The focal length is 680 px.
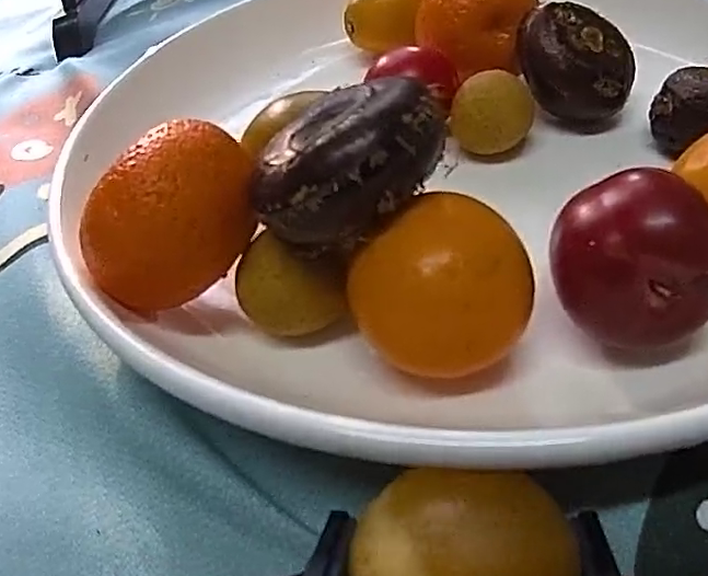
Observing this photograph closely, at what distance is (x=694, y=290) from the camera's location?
122 millimetres

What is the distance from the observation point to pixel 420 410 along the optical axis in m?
0.137

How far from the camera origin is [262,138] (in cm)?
16.4

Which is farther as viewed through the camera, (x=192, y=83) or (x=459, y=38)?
(x=192, y=83)

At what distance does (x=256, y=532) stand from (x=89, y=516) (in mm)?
41

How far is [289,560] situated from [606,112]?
0.544 ft

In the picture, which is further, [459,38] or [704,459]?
[459,38]

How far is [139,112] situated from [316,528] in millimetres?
157

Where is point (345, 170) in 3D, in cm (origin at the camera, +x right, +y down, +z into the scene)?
(-0.2, -2.1, 11.9)

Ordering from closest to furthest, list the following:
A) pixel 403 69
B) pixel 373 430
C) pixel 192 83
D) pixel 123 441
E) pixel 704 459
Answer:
1. pixel 373 430
2. pixel 704 459
3. pixel 123 441
4. pixel 403 69
5. pixel 192 83

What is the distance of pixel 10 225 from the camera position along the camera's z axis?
0.715 ft

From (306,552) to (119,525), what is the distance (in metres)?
0.043

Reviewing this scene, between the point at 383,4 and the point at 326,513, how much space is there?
19.1cm

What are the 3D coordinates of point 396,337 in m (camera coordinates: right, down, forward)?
(0.008, 0.010, 0.130)

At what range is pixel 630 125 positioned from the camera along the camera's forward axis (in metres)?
0.211

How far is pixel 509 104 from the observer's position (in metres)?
0.195

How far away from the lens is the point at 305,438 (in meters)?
0.106

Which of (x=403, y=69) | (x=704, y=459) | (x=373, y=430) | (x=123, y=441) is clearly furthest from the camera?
(x=403, y=69)

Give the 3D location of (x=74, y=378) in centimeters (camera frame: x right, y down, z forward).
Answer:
(-7.3, 2.2, 16.4)

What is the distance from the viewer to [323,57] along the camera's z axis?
262 millimetres

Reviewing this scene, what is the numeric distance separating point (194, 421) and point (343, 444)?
0.058 meters

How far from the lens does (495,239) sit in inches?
5.05

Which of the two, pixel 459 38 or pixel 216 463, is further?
pixel 459 38
